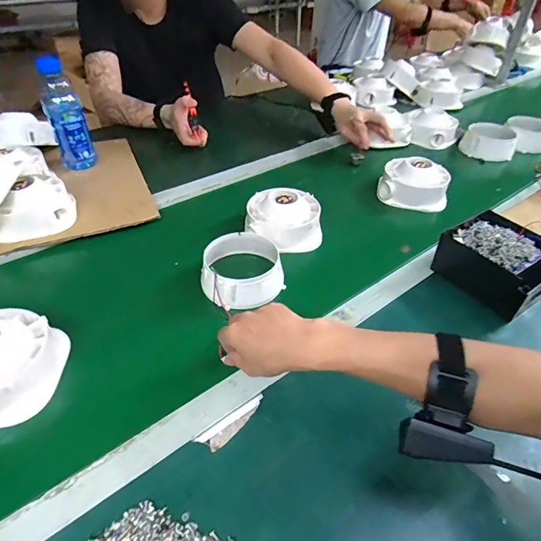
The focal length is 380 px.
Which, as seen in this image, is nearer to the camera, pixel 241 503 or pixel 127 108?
pixel 241 503

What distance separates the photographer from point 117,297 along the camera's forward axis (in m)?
0.69

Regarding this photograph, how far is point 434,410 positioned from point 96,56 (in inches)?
46.53

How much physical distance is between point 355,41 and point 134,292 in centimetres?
167.2

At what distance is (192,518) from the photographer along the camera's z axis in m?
0.34

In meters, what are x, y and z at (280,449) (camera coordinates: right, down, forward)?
(0.011, 0.190, 0.400)

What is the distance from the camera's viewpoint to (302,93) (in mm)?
1016

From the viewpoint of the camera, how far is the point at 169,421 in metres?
0.41

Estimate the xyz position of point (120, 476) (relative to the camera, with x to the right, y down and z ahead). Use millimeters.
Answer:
(-146, 200, 366)

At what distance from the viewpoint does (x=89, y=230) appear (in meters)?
0.65

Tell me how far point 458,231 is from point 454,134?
54.5 cm

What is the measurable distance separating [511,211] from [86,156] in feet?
2.94

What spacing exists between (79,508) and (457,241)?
0.56m

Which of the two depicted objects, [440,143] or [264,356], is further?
[440,143]

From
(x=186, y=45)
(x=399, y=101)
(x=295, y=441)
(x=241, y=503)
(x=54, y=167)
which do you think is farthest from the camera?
(x=399, y=101)

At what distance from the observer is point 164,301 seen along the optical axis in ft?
2.33

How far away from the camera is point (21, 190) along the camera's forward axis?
2.054 feet

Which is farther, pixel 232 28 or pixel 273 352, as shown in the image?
pixel 232 28

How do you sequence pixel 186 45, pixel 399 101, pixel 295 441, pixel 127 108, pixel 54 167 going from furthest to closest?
pixel 399 101, pixel 186 45, pixel 127 108, pixel 54 167, pixel 295 441

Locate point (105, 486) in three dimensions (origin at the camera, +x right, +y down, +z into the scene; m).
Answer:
(-0.158, 0.206, 0.360)

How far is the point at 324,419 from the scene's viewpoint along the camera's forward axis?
16.45 inches

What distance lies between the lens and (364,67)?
4.521ft

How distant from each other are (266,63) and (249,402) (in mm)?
959
